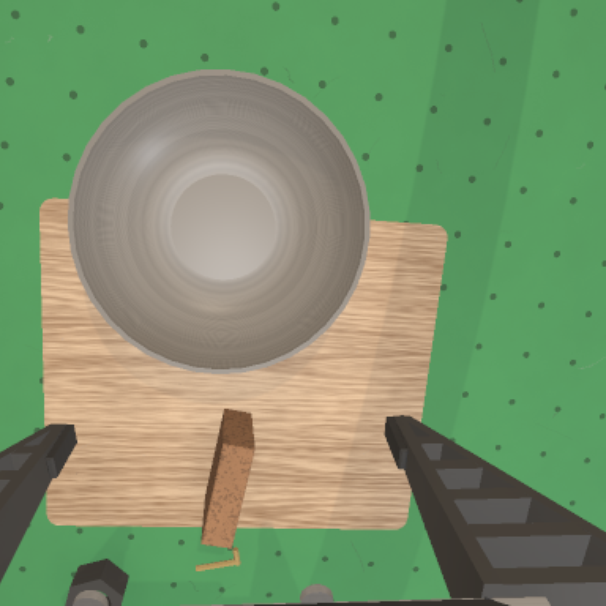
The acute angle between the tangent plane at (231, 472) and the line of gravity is 90 degrees.
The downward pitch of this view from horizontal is 76 degrees.
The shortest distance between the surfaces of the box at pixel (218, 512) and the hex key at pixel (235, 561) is 4 centimetres.
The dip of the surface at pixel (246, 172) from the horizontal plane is 4 degrees.
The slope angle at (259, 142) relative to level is 34 degrees.
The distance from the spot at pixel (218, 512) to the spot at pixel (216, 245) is 17 centimetres.
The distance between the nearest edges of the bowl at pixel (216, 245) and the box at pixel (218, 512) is 4 centimetres.
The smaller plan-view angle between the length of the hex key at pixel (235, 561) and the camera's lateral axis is 7 degrees.
